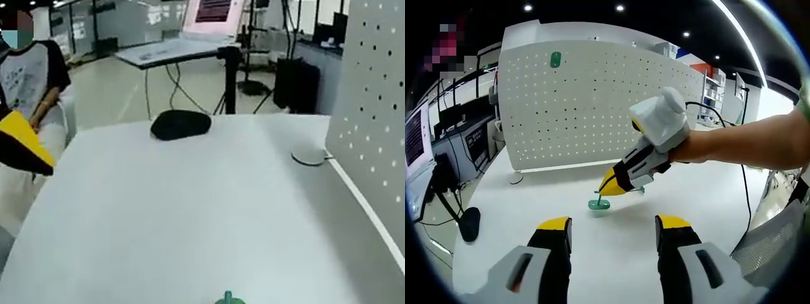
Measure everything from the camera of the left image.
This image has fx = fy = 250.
closer: the surface at (59, 232) or the surface at (129, 266): The surface at (129, 266).
3D dist the surface at (49, 233) to the surface at (59, 232): 0.6 inches.
the surface at (121, 225) camera range: 9.5 inches.
nearer the camera, the surface at (98, 294) or the surface at (49, 233): The surface at (98, 294).
sensor-to-surface at (259, 37) distance: 168.8 inches.
the surface at (254, 106) distance to camera: 109.3 inches.
the surface at (254, 106) to the surface at (98, 294) dist: 109.2 inches.
